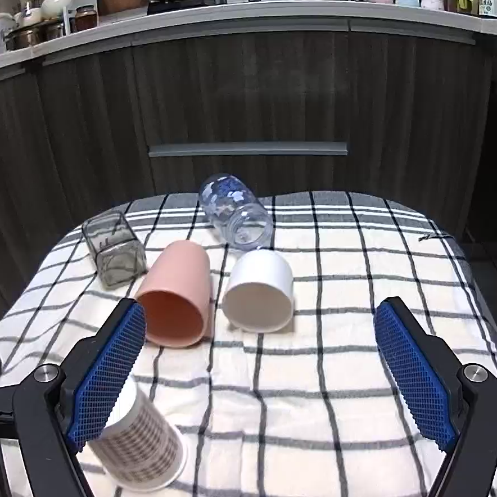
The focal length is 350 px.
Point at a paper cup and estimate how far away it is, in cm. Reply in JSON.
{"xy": [259, 299], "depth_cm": 30.8}
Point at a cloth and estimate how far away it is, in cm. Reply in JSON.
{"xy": [309, 453], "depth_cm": 21.3}
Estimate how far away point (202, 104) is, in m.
0.910
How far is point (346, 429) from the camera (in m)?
0.229
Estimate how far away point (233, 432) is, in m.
0.233
